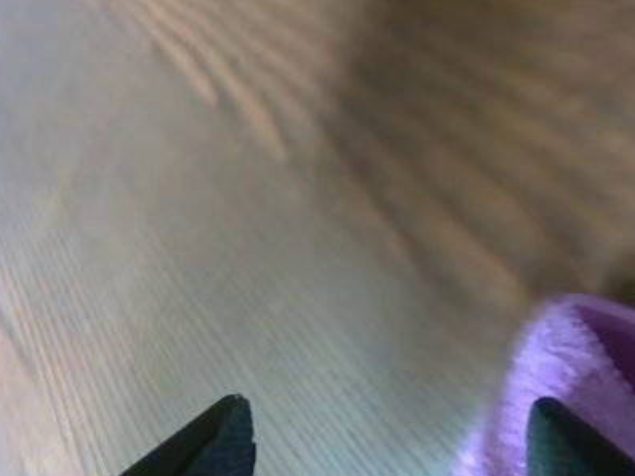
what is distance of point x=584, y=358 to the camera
around 115 mm

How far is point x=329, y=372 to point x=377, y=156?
around 75 mm

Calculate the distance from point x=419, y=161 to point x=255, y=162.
around 78 mm

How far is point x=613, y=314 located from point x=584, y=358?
around 12 mm

